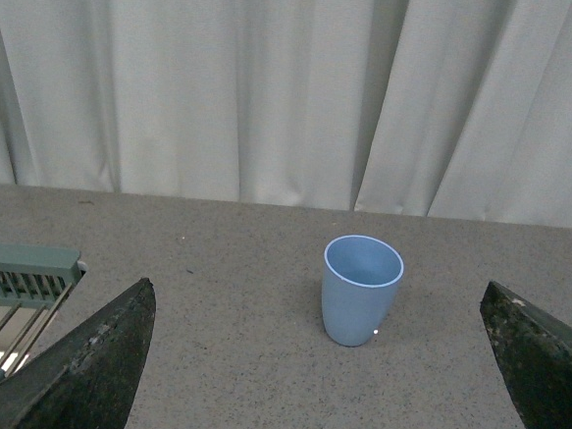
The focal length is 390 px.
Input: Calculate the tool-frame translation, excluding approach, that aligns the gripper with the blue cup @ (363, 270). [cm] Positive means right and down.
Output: 8.5, 19.9
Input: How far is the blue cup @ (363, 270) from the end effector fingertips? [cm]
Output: 34.9
